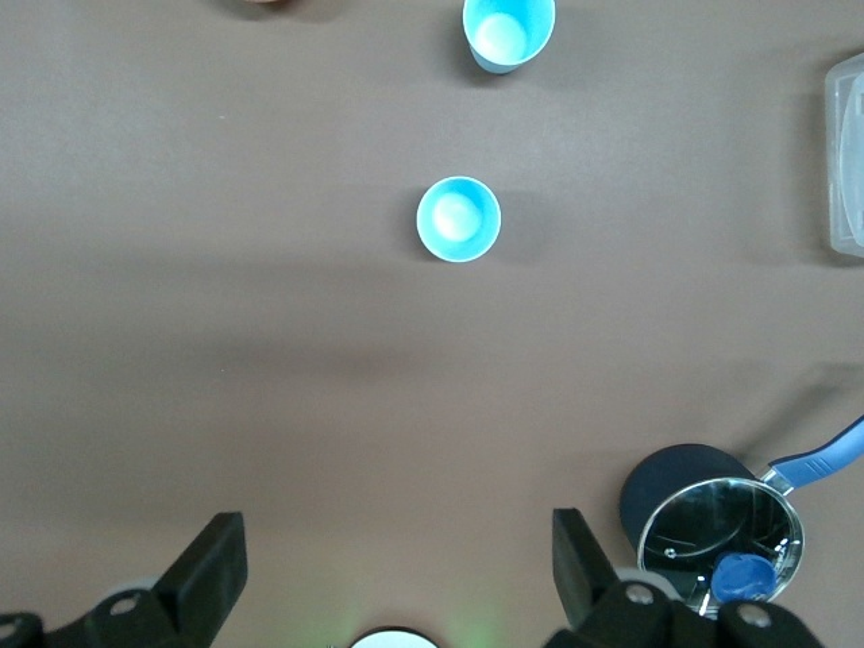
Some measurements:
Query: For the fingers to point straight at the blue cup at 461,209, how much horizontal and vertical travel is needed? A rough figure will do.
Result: 41 millimeters right, 135 millimeters up
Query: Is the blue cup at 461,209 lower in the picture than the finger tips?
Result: no
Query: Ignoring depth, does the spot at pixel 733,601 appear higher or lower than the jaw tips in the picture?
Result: lower
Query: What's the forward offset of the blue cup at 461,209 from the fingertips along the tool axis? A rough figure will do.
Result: 393 millimeters
